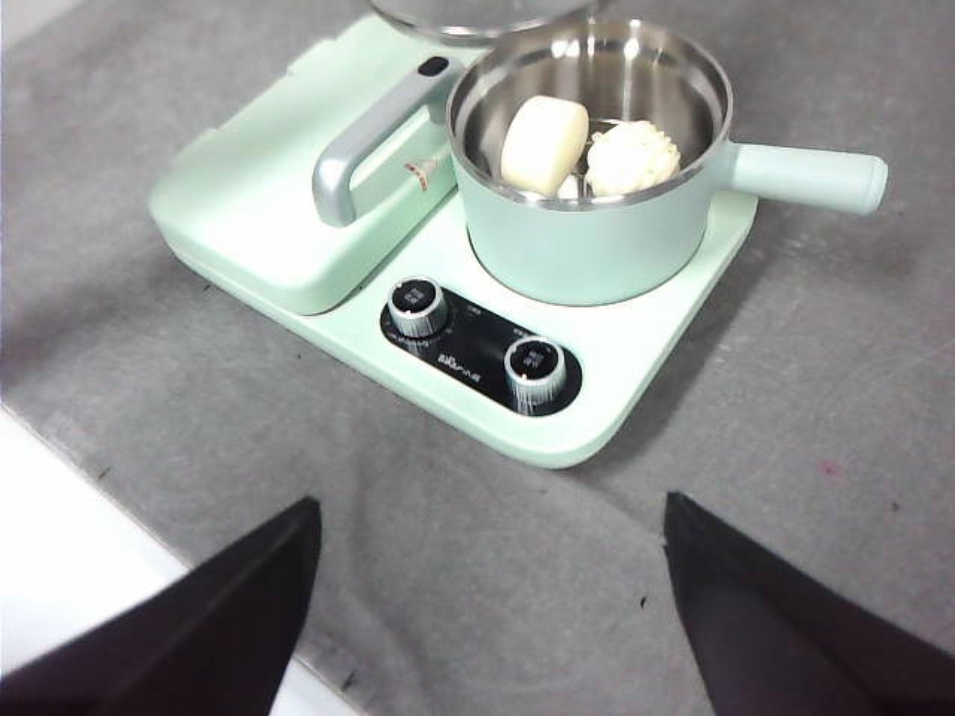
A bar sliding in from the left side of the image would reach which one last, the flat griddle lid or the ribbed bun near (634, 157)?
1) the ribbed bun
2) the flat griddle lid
1)
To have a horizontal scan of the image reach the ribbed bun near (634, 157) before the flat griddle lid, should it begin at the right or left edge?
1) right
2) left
1)
